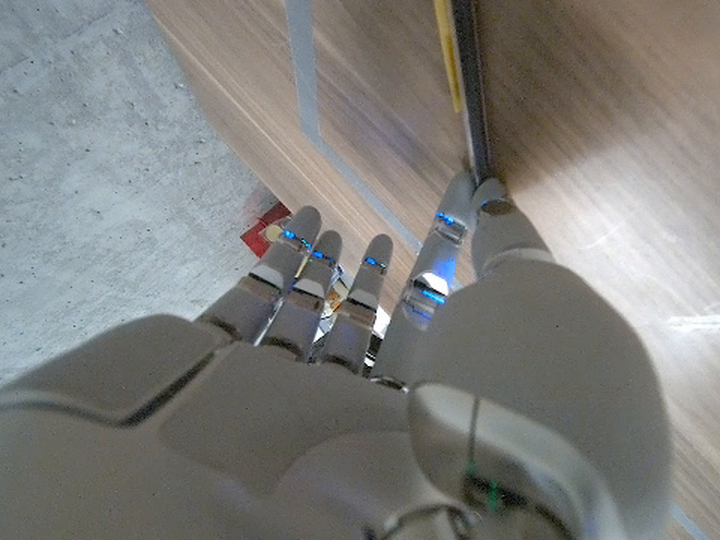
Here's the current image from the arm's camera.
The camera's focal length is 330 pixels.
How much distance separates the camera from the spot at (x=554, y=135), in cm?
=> Around 10 cm.
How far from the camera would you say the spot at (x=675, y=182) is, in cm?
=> It's 9 cm away.
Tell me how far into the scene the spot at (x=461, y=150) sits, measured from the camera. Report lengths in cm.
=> 14 cm or so.
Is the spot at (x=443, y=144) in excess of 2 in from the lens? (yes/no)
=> yes
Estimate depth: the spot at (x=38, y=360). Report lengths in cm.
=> It's about 65 cm away.
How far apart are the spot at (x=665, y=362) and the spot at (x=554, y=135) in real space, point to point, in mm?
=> About 107 mm apart.
